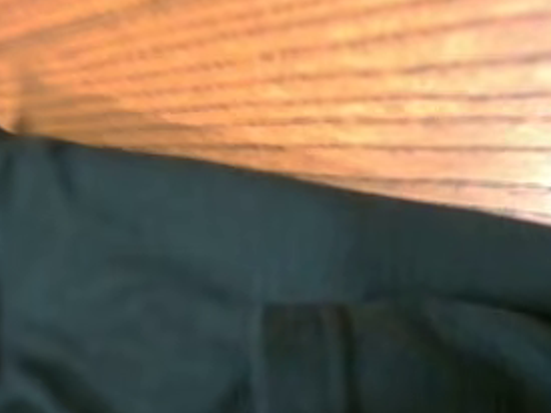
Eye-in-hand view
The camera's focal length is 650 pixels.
Q1. Measured from the camera, is point column 181, row 207 farther than point column 13, row 107? Reply YES or NO.
A1. NO.

Q2. Give me the depth of point column 435, row 203. (in cm) Use a full sentence.
A2. Seen from the camera, point column 435, row 203 lies at a depth of 17.9 cm.

Q3. In this photo, does point column 495, row 55 lie less than 30 cm from the point the shot was taken from? Reply YES or NO.
A3. YES.

Q4. Kindly provide the distance between point column 495, row 55 and point column 181, row 207. (in cm) Use a full sentence.
A4. The 3D distance between point column 495, row 55 and point column 181, row 207 comes to 10.5 cm.

Q5. I need to know if point column 273, row 195 is closer than 29 cm to the camera. Reply YES or NO.
A5. YES.

Q6. Tell me the distance from the camera to point column 239, row 21. (in cm) Use a full sentence.
A6. From where the picture was taken, point column 239, row 21 is about 22.2 cm away.

Q7. Depth reading at point column 291, row 265, in cm? Use a full sentence.
A7. Along the camera's viewing axis, point column 291, row 265 is 19.3 cm out.

